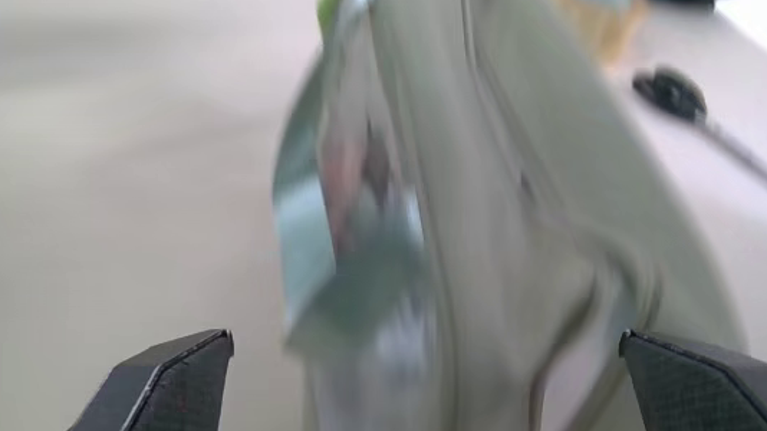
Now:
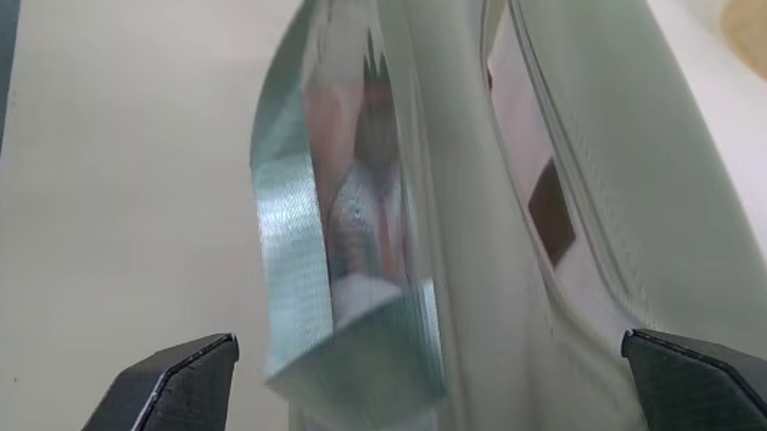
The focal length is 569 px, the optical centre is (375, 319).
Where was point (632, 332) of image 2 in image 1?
on the gripper
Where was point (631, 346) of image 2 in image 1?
on the gripper
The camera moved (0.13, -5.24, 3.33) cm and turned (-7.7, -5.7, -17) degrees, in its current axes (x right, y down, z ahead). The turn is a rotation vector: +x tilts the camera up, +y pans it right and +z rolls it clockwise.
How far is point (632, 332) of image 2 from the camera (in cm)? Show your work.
Match in image 1: it moves with the camera, so can't triangulate
Depth by eye ≈ 9.8 cm
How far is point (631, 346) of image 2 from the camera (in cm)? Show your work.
Match in image 1: it moves with the camera, so can't triangulate
Depth by eye ≈ 9.7 cm
